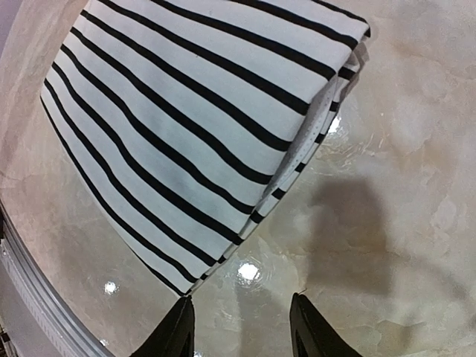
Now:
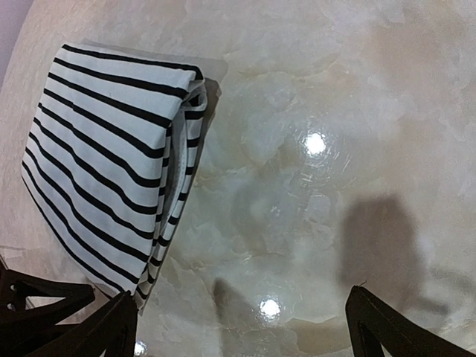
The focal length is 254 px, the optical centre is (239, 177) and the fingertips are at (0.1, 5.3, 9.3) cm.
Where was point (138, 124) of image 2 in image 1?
[272, 63]
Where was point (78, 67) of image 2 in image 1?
out of view
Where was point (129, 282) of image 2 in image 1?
[200, 264]
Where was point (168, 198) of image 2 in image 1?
[281, 165]
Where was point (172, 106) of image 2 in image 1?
[340, 55]
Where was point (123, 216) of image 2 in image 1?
[214, 177]
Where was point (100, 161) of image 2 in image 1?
[182, 95]
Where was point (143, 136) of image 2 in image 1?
[283, 80]
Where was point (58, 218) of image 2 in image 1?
[94, 159]
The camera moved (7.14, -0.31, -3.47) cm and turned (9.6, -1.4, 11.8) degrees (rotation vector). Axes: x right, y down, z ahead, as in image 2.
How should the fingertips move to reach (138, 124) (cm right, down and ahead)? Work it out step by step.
Match in image 1: (272, 63)
Lens distortion: small
Corrected for the turn = (272, 63) rotated by (-9.6, 1.4, -11.8) degrees = (258, 106)
Shift in x = 258 - 138 = 120 px
Pixels from centre = 258 - 239 = 19 px
Depth = (focal length · move right - pixels from centre · move ahead) / shift = (254 · 7.14 - 19 · (-3.47)) / 120 = (1813.56 - (-65.93)) / 120 = 1879.49 / 120 = 15.7 cm
Right of the camera ≈ -6.7 cm
Down from the camera ≈ -3.5 cm
From the fingertips = (right, down, depth) - fingertips = (-6.7, -3.5, 15.7) - (0.1, 5.3, 9.3) = (-6.8, -8.8, 6.4) cm
Between the fingers? no
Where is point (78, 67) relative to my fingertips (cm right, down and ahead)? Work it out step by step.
Match in image 1: out of view, so can't triangulate
Depth by eye ≈ 20.3 cm
Right of the camera ≈ -16.1 cm
Down from the camera ≈ -11.1 cm
From the fingertips = (right, down, depth) - fingertips = (-16.1, -11.1, 20.3) - (0.1, 5.3, 9.3) = (-16.2, -16.4, 11.0) cm
Between the fingers? no
